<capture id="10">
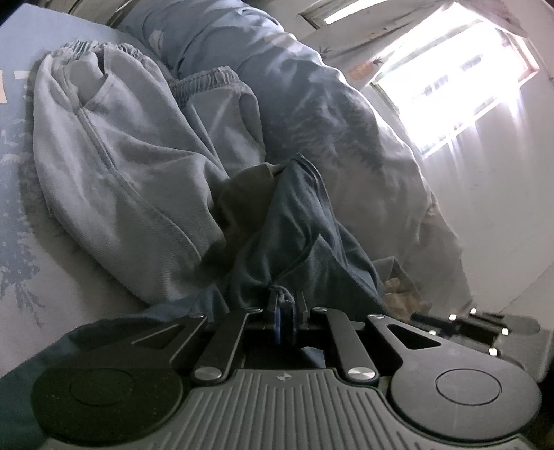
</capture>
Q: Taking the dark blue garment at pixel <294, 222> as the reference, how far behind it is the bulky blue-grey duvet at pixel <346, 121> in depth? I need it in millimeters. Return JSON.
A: {"answer_mm": 261}
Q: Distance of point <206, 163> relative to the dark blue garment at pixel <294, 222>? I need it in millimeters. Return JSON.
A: {"answer_mm": 89}
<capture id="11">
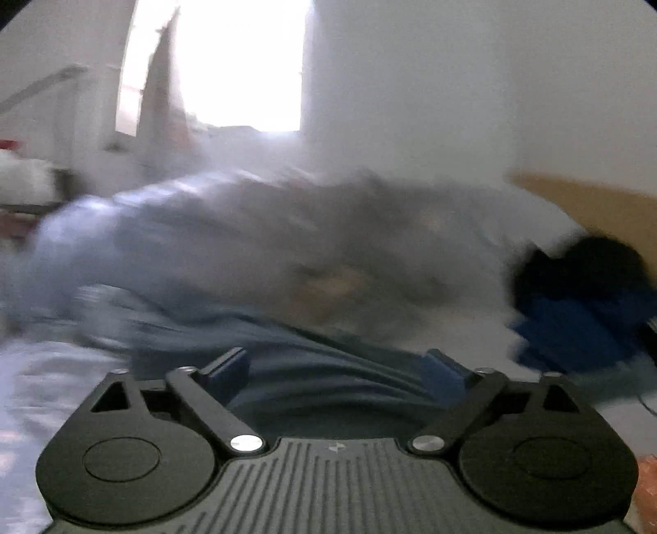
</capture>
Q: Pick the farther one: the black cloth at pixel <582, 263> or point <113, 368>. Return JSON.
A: {"answer": "black cloth at pixel <582, 263>"}
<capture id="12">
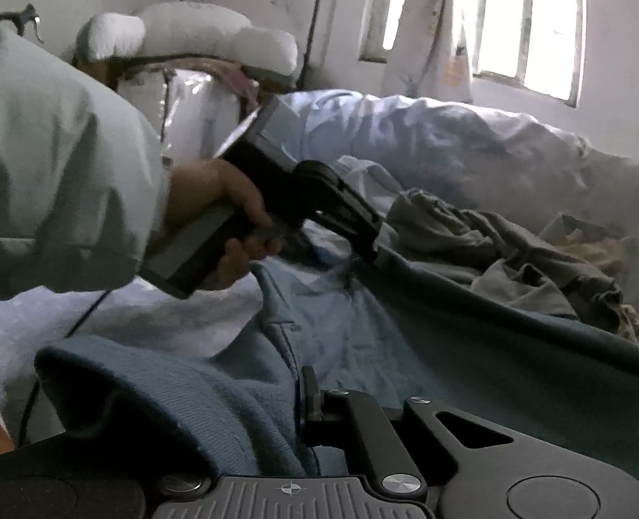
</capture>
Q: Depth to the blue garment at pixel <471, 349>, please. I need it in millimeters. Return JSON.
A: {"answer_mm": 275}
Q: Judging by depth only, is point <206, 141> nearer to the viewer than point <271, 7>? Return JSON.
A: {"answer": true}
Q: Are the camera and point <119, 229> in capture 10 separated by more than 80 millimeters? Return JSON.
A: {"answer": true}
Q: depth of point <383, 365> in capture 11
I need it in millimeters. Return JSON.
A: {"answer_mm": 328}
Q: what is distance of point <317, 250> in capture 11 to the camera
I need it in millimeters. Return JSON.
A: {"answer_mm": 608}
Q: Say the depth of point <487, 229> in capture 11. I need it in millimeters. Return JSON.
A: {"answer_mm": 771}
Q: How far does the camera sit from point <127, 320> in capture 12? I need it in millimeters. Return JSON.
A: {"answer_mm": 269}
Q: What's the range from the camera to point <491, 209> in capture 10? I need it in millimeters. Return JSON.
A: {"answer_mm": 1004}
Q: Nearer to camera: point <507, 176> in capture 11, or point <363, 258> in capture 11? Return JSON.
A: {"answer": "point <363, 258> in capture 11"}
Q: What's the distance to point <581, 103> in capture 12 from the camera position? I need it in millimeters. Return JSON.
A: {"answer_mm": 1005}
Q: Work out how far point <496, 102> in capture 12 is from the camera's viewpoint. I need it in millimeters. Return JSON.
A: {"answer_mm": 1181}
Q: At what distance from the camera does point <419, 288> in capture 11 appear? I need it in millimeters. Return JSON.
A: {"answer_mm": 705}
